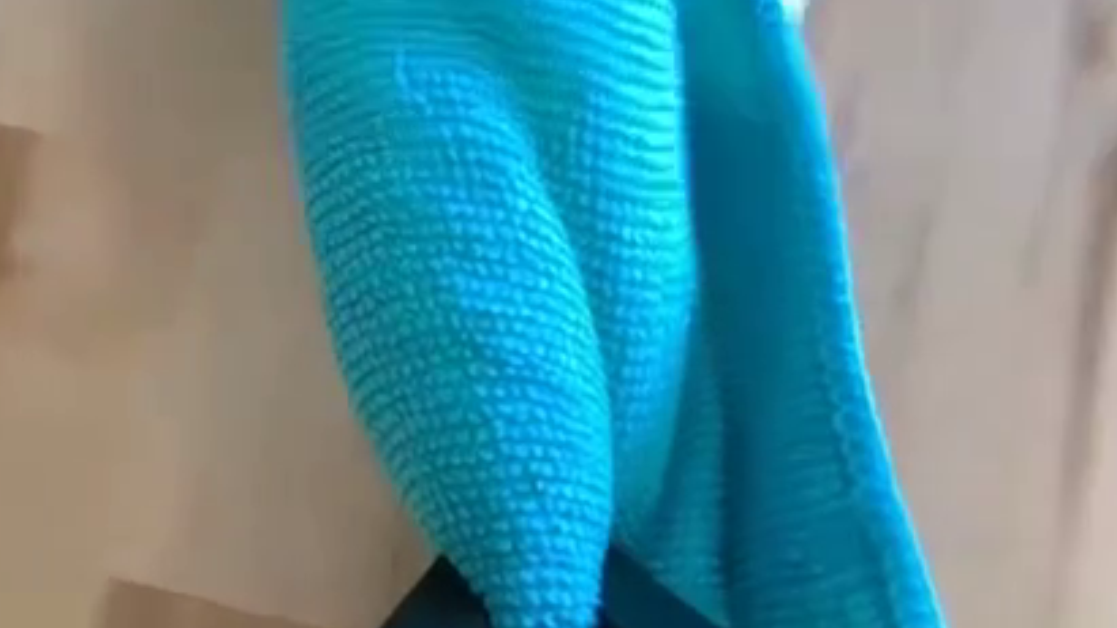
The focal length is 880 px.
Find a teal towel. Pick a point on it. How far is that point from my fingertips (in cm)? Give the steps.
Where the fingertips would meet: at (524, 583), depth ≈ 10.9 cm
Teal towel: at (558, 115), depth ≈ 9.8 cm
Ahead = object depth - fingertip depth = 9.8 - 10.9 = -1.1 cm
Right of the fingertips ≈ 0.3 cm
Down from the fingertips ≈ -5.4 cm
Straight-line distance = √(ahead² + right² + down²) = √((-1.1)² + 0.3² + (-5.4)²) = 5.5 cm
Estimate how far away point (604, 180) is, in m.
0.098
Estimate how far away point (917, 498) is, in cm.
9.7
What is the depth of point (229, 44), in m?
0.116
